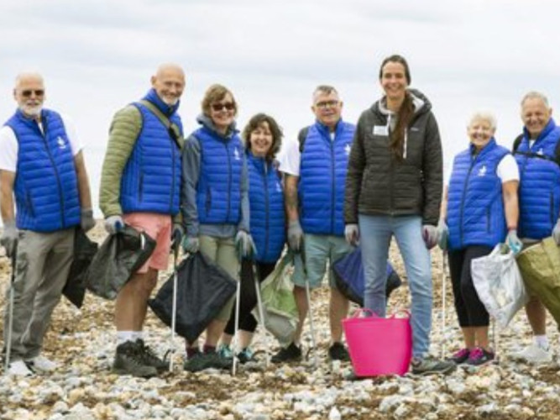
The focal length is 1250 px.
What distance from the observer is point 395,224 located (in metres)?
8.76

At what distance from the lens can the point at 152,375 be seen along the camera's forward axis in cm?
878

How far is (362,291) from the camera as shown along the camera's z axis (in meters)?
9.29

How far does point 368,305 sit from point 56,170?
2393 mm

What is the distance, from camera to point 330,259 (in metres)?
9.48

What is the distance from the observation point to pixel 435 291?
16597 mm

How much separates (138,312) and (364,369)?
167cm

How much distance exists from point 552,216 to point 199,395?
2.97 meters

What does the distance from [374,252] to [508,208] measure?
1.04m

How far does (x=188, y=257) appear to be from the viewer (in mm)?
9030

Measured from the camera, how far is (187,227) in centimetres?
890

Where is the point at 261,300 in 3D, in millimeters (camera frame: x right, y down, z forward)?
(-138, 677, 9422)

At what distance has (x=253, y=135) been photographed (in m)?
9.35

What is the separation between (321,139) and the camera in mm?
9409

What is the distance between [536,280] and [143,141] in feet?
9.83

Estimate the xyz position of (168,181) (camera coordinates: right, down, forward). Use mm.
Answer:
(-777, -202, 8785)

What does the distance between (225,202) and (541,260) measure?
2.32m

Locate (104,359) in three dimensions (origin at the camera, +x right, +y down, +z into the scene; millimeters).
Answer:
(-1439, 1231, 10379)
